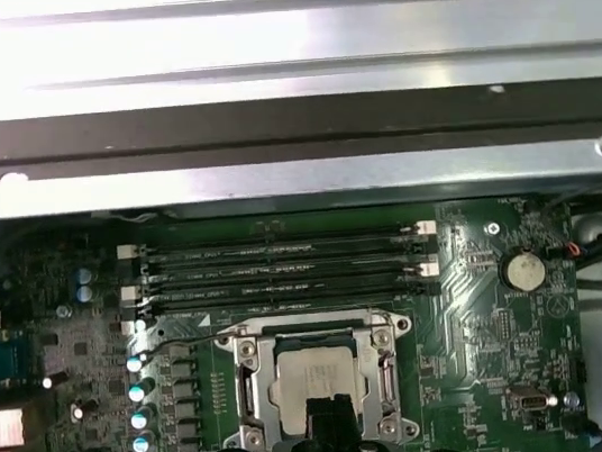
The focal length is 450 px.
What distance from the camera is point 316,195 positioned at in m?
0.088

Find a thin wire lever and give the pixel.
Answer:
[190,341]

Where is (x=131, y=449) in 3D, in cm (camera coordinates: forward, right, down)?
(22.7, -8.8, 11.6)

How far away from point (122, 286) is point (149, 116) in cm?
15.3

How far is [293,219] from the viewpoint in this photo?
0.233 m

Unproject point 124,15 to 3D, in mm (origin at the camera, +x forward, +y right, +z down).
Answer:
(263, -103, -123)

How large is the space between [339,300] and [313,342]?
2.5 cm

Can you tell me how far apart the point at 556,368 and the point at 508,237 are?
74 millimetres

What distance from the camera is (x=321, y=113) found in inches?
3.34

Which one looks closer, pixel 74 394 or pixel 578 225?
pixel 74 394

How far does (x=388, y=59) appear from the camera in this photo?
0.877ft

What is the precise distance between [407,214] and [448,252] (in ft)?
0.099

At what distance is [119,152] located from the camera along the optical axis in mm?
84

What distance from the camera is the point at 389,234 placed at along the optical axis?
23.1cm

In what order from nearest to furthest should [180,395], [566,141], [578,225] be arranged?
1. [566,141]
2. [180,395]
3. [578,225]

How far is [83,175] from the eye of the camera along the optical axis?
0.278ft

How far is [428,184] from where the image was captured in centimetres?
8.7

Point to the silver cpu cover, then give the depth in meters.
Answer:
[247, 388], 0.226 meters
